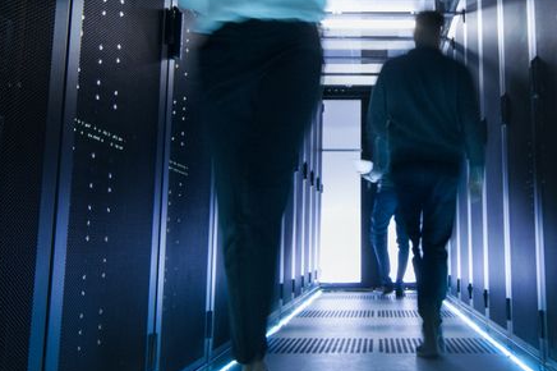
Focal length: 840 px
Is the dark trousers at (257, 154) or the server rack at (519, 110) the nearer one?
1) the server rack
2) the dark trousers
2
Depth of the point at (419, 128) from the viewer?
1) 3.72 metres
2) 1.74 metres
1
How much distance separates the camera from the man walking away at (428, 156)?
1) 3.73 metres
2) 2.64 metres
1
Depth check: which is nearer the camera, the point at (443, 132) or the point at (23, 136)?
1) the point at (443, 132)
2) the point at (23, 136)
2
